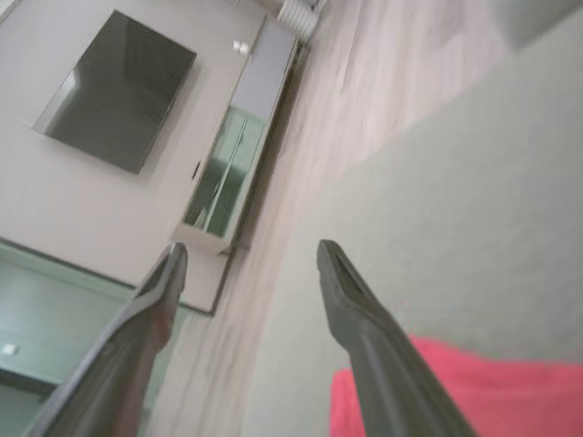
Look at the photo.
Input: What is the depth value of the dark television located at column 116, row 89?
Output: 236.2 cm
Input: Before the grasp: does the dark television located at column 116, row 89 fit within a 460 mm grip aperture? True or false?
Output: false
